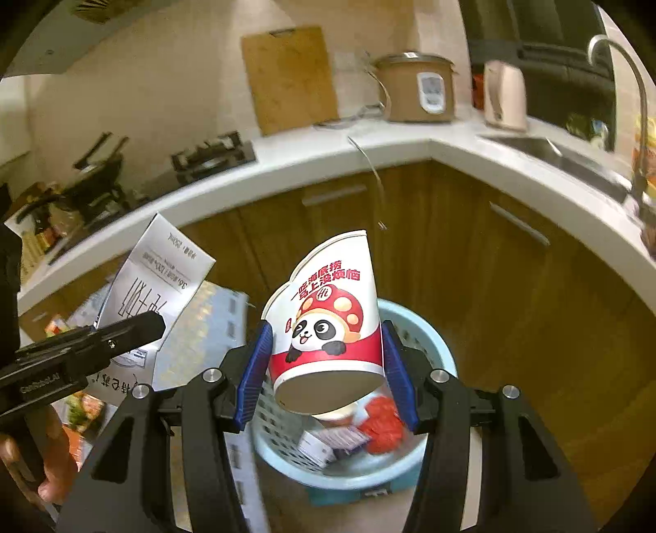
(1) How much more depth does the kettle @ [504, 96] have than the paper cup @ [328, 328]? Tell me briefly.
Solution: Around 396 mm deeper.
(2) Can you tell if the rice cooker @ [418, 88] is closer to the camera than the small white-and-purple box @ [324, 445]?
Solution: No
(3) The rice cooker @ [418, 88] is how far from the wooden kitchen cabinets @ [484, 263]? Tell me briefly.
Solution: 521 mm or so.
(4) Estimate the extra distance from the camera to the white countertop @ [312, 156] compared with point [246, 388]. Tell me briefly.
Solution: Just about 377 mm.
